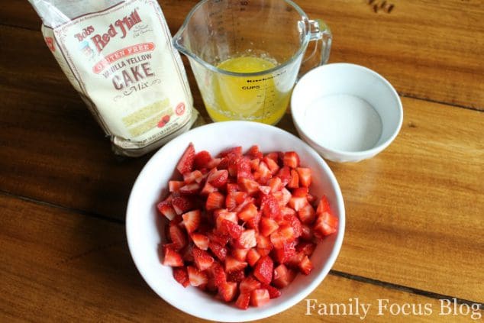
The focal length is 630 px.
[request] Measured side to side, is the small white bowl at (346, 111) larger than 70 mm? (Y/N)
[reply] Y
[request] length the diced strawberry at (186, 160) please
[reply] around 30 mm
